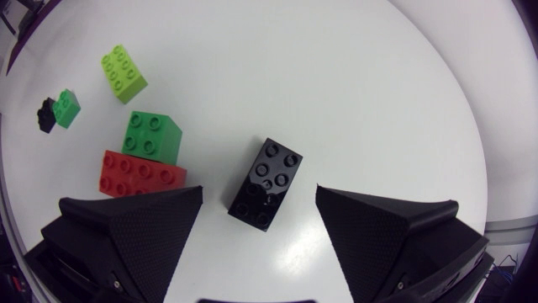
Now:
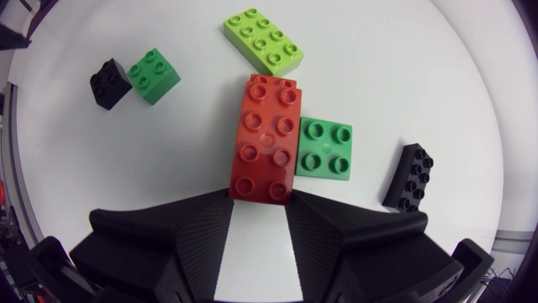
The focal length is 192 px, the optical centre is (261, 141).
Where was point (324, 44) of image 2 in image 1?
[177, 57]
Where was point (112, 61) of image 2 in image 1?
[47, 100]
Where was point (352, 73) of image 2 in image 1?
[199, 78]
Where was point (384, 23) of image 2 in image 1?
[268, 15]
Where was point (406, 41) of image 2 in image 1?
[297, 28]
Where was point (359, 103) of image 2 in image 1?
[199, 105]
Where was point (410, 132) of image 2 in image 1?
[277, 127]
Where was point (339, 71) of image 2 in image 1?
[184, 80]
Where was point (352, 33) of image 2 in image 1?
[214, 37]
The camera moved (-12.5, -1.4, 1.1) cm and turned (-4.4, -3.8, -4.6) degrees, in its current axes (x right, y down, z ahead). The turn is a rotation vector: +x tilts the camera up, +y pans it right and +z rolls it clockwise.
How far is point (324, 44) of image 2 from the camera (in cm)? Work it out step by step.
Match in image 1: (177, 57)
Lens distortion: too large to triangulate
Depth ≈ 15.5 cm
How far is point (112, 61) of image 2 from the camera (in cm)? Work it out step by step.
Match in image 1: (47, 100)
Lens distortion: too large to triangulate
Depth ≈ 11.6 cm
